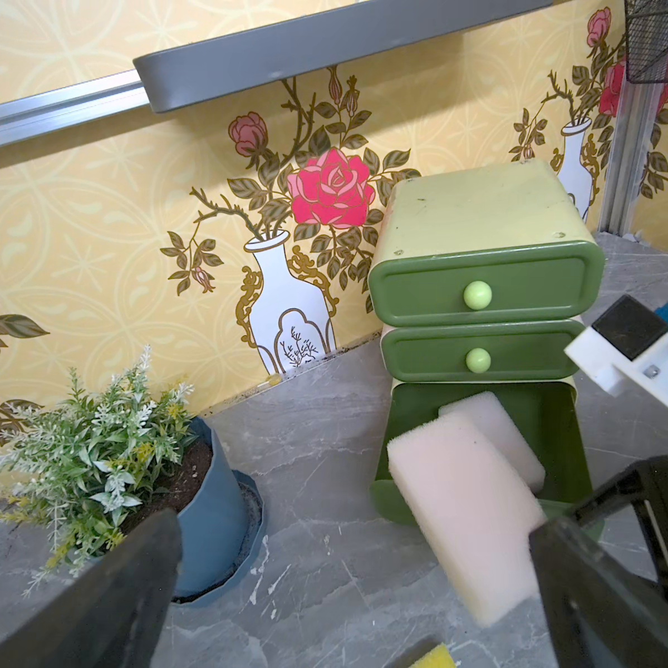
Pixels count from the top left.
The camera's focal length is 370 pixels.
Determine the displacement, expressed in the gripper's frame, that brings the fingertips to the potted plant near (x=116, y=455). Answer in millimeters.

Move the gripper 185 mm left, 131 mm down and 155 mm forward.

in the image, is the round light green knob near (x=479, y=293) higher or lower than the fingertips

The round light green knob near (x=479, y=293) is higher in the image.

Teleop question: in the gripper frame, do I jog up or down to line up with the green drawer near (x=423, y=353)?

In the gripper frame, the vertical direction toward the green drawer near (x=423, y=353) is down.

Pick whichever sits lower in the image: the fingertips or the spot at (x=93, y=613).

The spot at (x=93, y=613) is lower in the image.

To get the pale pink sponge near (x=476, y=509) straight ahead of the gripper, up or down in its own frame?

It's down.

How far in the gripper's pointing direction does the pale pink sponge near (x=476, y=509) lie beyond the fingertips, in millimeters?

97 mm along the approach axis.

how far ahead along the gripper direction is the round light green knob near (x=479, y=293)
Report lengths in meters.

Still 0.221 m.

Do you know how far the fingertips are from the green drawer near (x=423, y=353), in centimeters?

The gap is 27.6 cm.

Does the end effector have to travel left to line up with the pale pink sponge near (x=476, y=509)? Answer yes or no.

no

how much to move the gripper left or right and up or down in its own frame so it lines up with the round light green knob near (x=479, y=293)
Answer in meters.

Move 0.105 m right and 0.029 m down.

